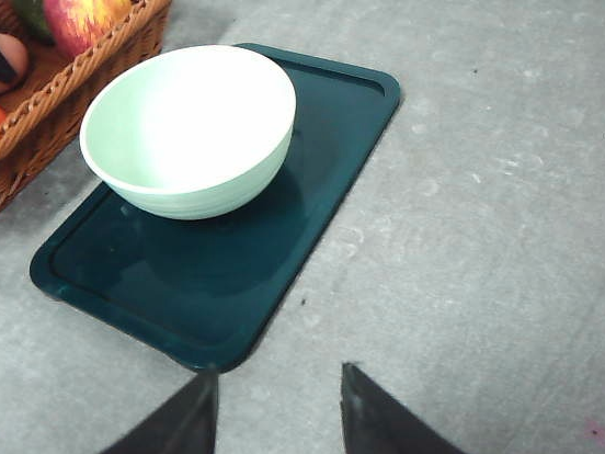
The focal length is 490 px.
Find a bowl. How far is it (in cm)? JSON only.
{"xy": [186, 134], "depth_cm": 35.6}
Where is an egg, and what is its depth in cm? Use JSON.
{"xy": [11, 48], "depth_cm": 40.6}
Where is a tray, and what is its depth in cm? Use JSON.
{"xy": [194, 287], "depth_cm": 30.4}
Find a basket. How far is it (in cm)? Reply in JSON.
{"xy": [47, 106], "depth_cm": 33.1}
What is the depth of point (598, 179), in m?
0.319
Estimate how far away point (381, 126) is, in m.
0.359
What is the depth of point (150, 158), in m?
0.346
